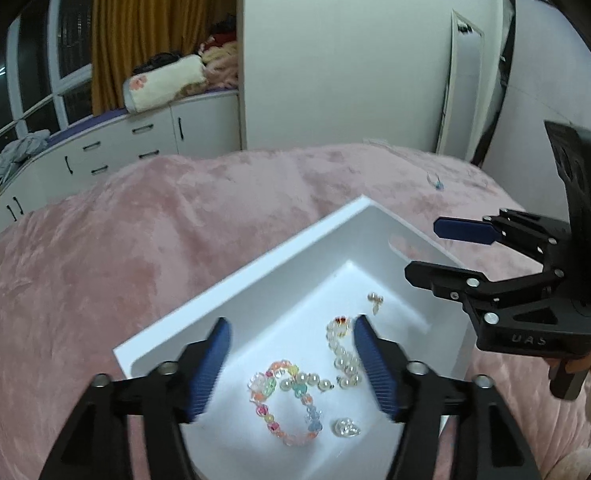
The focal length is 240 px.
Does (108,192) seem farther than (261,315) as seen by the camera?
Yes

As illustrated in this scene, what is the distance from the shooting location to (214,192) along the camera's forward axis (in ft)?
1.342

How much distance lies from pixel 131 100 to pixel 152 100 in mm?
123

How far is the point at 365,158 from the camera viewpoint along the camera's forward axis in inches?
22.09

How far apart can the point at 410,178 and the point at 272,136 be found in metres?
0.725

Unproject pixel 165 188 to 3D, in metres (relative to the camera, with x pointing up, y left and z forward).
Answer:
(0.090, 0.217, 0.361)

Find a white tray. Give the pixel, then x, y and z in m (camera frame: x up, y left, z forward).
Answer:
[248, 280], at (-0.028, 0.033, 0.167)

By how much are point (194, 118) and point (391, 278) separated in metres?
1.284

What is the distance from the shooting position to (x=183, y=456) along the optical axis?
3.6 cm

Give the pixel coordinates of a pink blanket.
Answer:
(129,232)

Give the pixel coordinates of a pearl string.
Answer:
(343, 355)

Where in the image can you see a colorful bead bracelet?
(287, 403)

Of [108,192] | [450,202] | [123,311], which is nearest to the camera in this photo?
[123,311]

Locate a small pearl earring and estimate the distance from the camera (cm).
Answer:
[375,301], 29.2 cm

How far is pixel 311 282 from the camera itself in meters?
0.267

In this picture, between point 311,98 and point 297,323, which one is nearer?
point 297,323

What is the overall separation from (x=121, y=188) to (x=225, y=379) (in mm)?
356

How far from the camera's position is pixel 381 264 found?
30.2 centimetres

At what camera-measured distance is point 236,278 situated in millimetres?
164

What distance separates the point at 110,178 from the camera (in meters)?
0.382

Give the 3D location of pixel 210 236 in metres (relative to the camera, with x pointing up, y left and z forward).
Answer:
(0.006, 0.118, 0.326)

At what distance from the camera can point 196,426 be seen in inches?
6.11
